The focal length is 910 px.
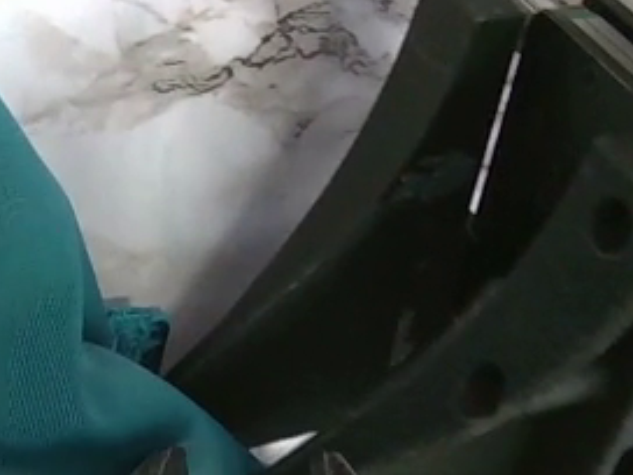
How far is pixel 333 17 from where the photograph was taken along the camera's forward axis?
211mm

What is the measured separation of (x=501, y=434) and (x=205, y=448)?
52 mm

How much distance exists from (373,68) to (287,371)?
0.266ft

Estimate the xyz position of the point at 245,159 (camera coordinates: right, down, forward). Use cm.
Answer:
(-1.6, -1.7, 20.4)

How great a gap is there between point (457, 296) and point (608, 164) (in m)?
0.073

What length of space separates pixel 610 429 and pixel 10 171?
0.099 meters

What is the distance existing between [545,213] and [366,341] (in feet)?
0.165

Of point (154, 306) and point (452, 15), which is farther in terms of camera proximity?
point (154, 306)

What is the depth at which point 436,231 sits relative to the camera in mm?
183

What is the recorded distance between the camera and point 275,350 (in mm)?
187

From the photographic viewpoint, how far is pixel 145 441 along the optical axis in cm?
14.6

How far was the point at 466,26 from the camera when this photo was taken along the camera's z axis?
15.9 cm

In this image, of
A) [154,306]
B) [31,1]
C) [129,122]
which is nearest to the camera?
[31,1]

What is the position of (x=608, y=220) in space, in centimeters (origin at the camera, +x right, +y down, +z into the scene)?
(4.1, -0.2, 13.1)

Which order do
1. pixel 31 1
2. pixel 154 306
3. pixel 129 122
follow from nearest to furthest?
1. pixel 31 1
2. pixel 129 122
3. pixel 154 306

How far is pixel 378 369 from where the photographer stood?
0.203m

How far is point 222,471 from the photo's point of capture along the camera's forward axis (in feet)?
0.527

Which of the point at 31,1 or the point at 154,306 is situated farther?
the point at 154,306

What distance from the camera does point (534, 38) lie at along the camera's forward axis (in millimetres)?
162

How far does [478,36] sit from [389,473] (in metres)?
0.075

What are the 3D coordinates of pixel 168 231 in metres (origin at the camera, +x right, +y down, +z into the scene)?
(-0.031, -0.001, 0.192)

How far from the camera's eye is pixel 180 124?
185mm
